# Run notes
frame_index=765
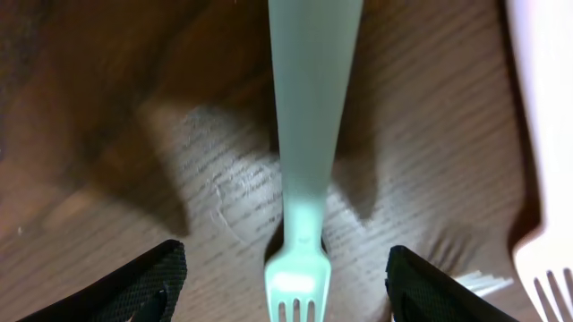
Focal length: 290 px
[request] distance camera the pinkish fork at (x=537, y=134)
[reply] ~3.6 inches
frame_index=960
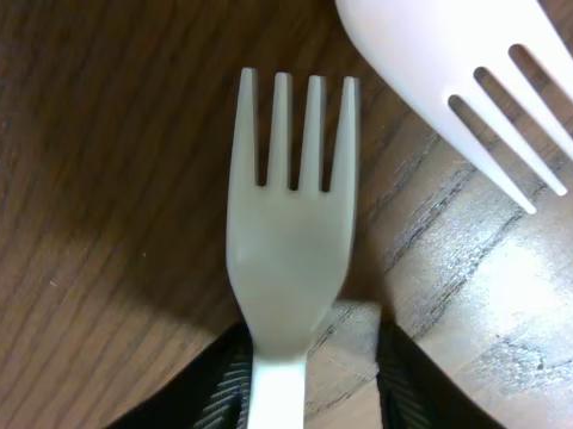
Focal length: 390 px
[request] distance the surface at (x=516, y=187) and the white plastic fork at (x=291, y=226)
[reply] ~1.8 inches
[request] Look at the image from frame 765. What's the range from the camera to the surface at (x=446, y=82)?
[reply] ~3.3 inches
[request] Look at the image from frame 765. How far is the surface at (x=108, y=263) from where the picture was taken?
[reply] ~4.3 inches
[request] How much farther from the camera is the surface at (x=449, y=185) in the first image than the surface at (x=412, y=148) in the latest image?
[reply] 1.0 inches
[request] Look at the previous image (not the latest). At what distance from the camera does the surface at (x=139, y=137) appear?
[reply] ~3.4 inches
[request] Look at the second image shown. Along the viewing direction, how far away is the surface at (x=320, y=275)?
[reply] ~3.3 inches
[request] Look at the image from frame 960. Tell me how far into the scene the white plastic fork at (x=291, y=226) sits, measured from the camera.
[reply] ~3.2 inches
